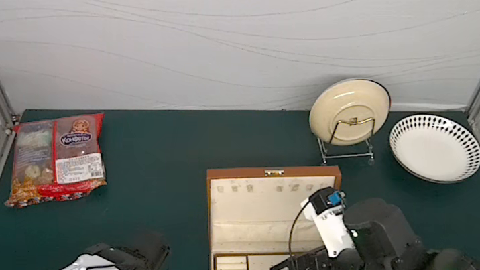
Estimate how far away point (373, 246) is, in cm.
58.2
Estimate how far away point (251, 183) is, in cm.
86.7
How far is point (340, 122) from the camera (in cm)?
104.8
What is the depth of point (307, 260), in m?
0.673
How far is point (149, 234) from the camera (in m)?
0.760
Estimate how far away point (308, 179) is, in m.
0.873
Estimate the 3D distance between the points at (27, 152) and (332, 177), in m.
0.672
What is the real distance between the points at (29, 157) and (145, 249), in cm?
48.5
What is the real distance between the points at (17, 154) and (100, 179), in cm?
20.3
